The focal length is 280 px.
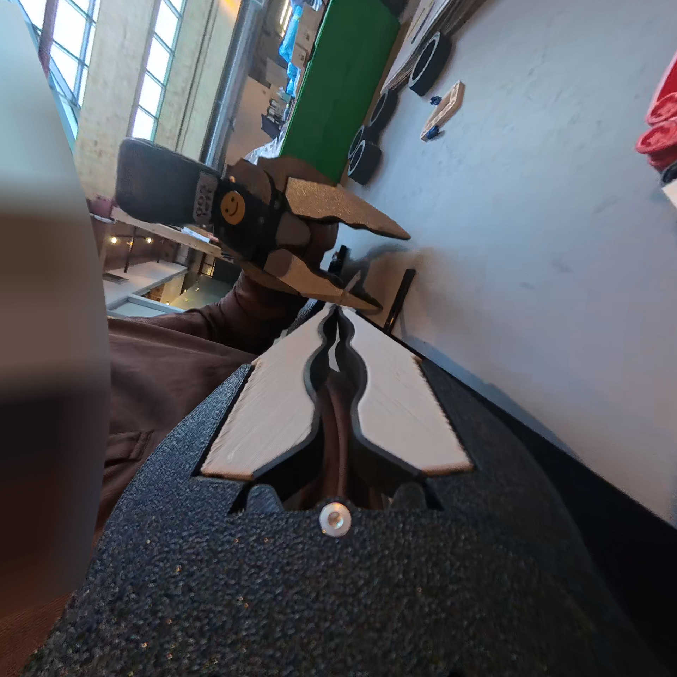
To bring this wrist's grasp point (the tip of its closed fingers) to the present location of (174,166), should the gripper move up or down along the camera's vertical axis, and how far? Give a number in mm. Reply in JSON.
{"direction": "up", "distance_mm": 94}

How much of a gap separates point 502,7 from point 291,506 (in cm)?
37.8

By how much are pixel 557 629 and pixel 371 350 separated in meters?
0.076

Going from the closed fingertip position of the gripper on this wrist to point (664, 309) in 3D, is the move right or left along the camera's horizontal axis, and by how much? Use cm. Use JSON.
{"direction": "right", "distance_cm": 9.3}

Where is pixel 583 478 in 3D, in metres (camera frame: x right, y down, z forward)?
(0.074, 0.042, 0.085)

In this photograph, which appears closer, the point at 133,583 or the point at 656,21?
the point at 133,583

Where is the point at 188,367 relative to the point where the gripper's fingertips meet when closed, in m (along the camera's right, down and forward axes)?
(-0.170, 0.047, 0.169)

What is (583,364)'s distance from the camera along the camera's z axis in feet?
0.307

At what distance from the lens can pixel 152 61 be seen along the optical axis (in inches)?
187.26

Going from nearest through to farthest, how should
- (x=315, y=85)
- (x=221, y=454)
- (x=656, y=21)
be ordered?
(x=221, y=454)
(x=656, y=21)
(x=315, y=85)

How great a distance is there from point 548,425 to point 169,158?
0.773 feet

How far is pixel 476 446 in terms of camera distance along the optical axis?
69mm

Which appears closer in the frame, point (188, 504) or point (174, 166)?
point (188, 504)

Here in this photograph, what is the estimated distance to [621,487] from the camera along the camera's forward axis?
77 mm

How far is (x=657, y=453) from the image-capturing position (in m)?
0.073

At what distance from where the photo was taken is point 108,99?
405.5cm

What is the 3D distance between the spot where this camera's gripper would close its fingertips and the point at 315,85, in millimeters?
441

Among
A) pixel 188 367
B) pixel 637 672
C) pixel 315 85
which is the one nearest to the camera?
pixel 637 672

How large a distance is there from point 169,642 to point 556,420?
0.113 meters

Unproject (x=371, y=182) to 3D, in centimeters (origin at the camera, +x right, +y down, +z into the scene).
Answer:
(3.9, -18.8, 34.2)

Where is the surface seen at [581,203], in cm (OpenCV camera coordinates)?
(9.4, -5.2, 11.0)

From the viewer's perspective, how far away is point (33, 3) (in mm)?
3670

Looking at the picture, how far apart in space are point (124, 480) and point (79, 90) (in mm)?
7004

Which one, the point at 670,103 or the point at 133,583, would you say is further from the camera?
the point at 670,103

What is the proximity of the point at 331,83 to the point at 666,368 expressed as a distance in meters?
0.526

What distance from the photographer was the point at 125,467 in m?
0.227

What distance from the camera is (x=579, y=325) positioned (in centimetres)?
9.8
